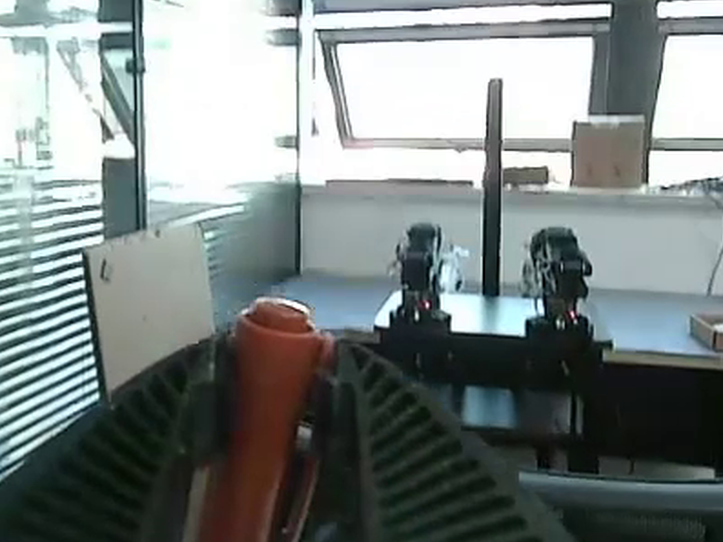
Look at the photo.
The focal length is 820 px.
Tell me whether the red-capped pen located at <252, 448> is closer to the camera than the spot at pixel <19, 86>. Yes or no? yes
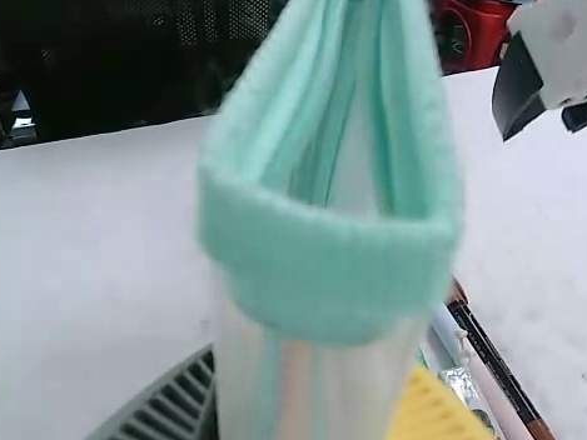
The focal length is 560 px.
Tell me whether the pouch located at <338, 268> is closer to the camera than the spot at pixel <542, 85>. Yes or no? yes
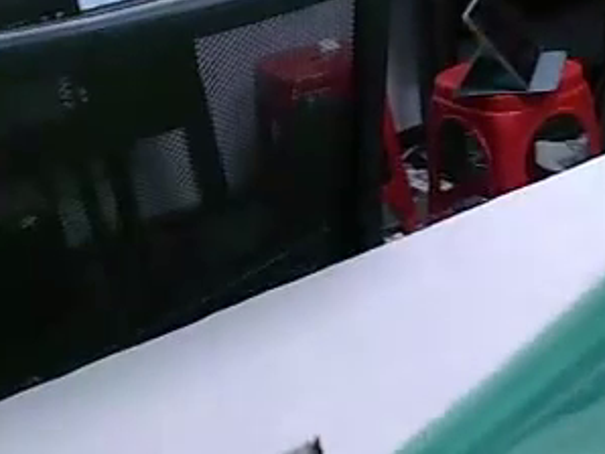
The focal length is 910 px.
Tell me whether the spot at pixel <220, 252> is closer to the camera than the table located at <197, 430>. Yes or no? no
